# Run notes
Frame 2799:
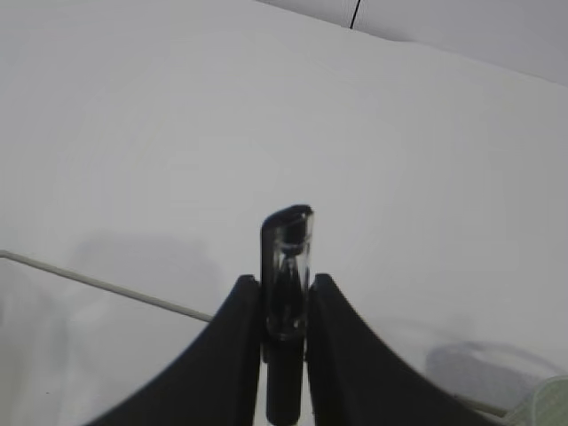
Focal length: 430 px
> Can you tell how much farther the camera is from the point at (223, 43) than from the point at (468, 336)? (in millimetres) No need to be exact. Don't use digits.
two hundred sixty-eight millimetres
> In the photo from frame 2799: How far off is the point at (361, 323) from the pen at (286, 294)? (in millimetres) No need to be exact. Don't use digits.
twenty-three millimetres
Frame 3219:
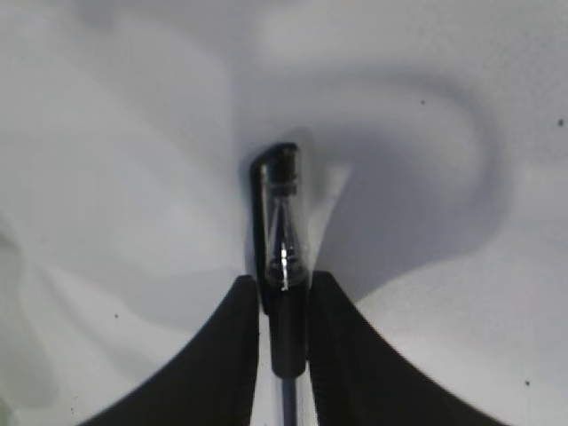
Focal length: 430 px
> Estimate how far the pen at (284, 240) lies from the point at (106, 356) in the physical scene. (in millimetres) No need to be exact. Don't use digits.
ninety millimetres
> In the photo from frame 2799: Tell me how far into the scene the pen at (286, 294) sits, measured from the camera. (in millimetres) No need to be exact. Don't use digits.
one hundred seven millimetres
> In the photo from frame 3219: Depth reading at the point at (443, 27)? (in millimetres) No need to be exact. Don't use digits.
eighty-one millimetres
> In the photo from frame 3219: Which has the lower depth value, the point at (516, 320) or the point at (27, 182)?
the point at (516, 320)
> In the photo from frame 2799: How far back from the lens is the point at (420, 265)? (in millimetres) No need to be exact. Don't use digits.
four hundred ten millimetres
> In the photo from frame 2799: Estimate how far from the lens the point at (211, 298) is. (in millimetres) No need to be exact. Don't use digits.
three hundred forty-seven millimetres
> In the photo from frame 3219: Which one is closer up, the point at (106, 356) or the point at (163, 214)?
the point at (163, 214)
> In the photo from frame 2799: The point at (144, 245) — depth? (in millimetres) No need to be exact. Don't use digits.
three hundred seventy millimetres
